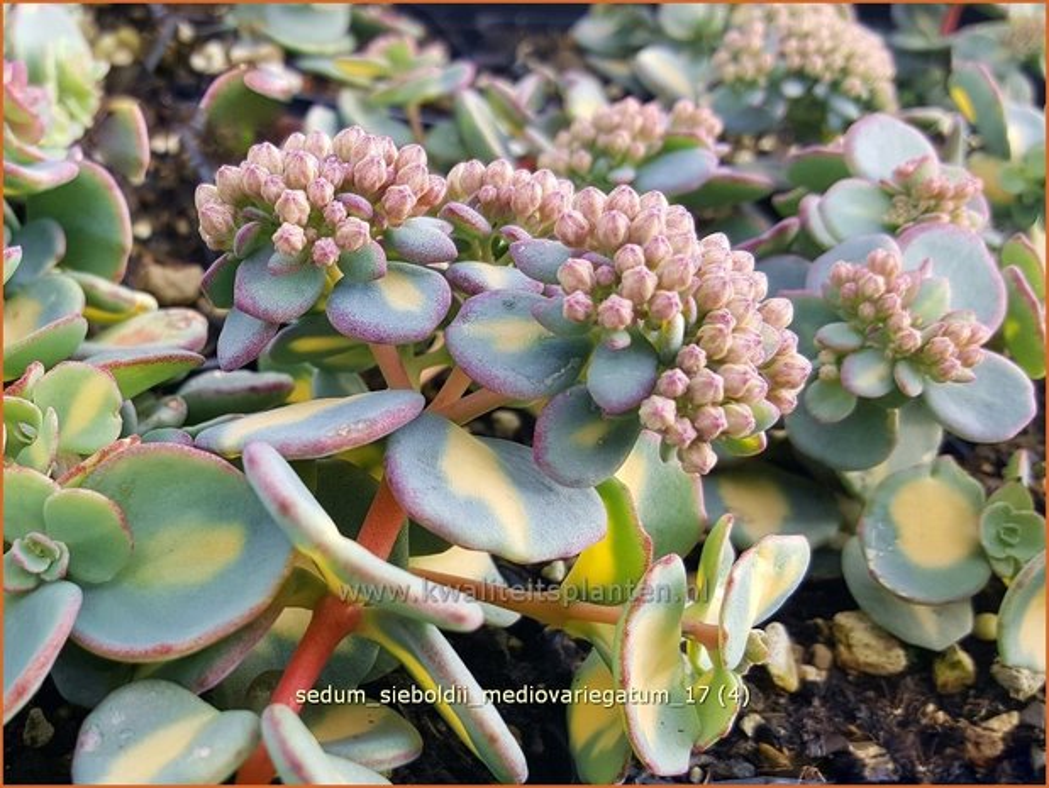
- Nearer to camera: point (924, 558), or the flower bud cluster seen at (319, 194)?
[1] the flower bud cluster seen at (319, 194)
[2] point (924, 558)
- [1]
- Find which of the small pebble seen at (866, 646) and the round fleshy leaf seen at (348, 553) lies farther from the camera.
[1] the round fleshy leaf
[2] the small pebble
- [2]
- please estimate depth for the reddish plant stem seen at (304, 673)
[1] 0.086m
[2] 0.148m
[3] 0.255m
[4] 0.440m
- [2]
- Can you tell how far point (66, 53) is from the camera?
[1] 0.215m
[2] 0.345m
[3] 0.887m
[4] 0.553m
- [1]
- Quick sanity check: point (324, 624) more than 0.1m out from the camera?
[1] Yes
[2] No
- [1]
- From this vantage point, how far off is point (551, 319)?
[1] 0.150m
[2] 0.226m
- [1]
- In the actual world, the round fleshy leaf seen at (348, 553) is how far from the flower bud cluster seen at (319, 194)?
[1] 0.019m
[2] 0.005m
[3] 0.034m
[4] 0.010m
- [3]
